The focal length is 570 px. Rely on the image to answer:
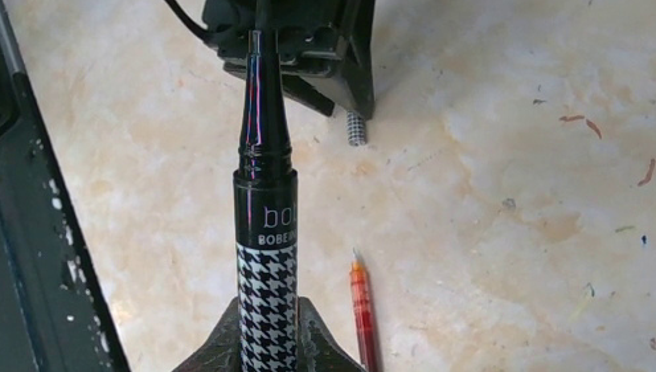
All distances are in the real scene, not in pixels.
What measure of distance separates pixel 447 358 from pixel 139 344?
0.208 meters

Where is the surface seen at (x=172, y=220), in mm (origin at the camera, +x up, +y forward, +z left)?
(-24, 395, 109)

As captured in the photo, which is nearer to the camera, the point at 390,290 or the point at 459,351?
the point at 459,351

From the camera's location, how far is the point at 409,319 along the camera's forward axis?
0.314m

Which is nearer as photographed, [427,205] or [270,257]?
[270,257]

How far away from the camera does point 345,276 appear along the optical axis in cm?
33.5

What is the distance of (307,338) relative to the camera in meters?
0.109

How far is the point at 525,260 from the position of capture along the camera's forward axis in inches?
11.80

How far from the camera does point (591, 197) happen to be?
296 millimetres

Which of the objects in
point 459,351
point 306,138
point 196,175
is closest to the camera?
point 459,351

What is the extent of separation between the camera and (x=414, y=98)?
0.348 meters

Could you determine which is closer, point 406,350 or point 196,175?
point 406,350

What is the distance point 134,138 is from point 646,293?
346 mm

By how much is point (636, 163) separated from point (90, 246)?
35.9 cm

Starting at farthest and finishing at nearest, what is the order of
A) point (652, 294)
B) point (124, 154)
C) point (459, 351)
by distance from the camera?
1. point (124, 154)
2. point (459, 351)
3. point (652, 294)

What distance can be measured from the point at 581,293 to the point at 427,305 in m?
0.076

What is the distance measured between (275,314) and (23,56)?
1.688ft

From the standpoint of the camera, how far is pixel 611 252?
28.5 centimetres

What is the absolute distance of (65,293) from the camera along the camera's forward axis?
414 mm

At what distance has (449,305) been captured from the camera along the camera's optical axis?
30.8 centimetres

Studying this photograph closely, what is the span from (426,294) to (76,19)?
38.3cm

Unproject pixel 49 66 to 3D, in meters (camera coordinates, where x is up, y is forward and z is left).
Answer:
(0.103, 0.491, 0.243)

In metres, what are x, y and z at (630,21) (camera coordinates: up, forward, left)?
(0.084, 0.313, -0.156)
